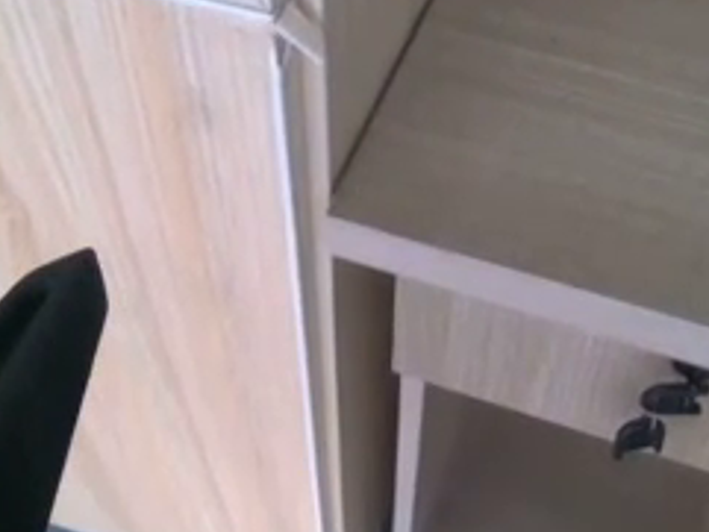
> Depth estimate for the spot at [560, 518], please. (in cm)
Approximately 90.1 cm
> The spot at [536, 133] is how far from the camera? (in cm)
Approximately 44.2 cm
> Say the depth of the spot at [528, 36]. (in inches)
Approximately 19.0 in
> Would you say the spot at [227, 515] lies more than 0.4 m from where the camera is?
Yep
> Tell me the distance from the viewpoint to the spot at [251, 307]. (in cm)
Approximately 46.9 cm
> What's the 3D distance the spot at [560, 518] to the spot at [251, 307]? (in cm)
Approximately 54.0 cm
